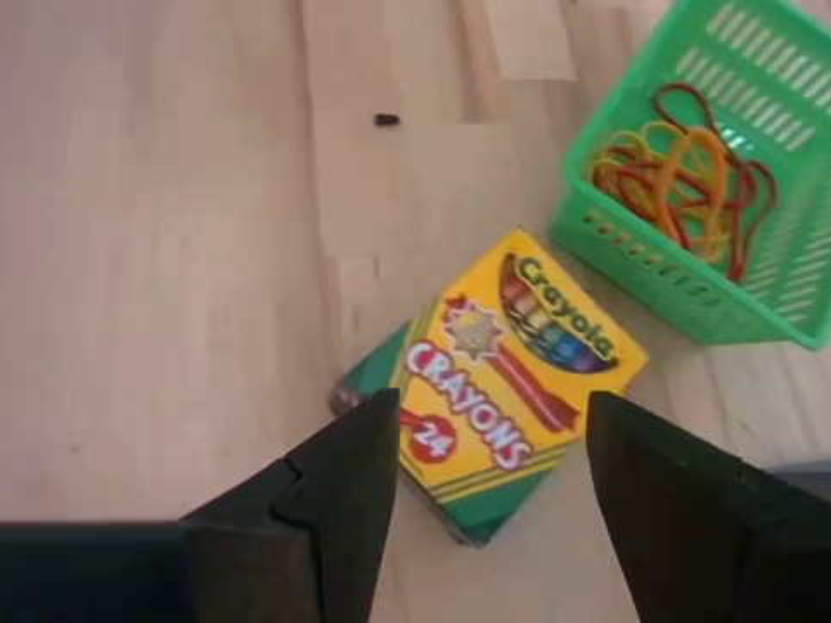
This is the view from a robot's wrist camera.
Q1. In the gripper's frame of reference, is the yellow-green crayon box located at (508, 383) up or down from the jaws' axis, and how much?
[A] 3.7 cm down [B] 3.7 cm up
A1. A

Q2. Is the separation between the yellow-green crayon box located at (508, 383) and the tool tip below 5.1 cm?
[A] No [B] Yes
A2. A

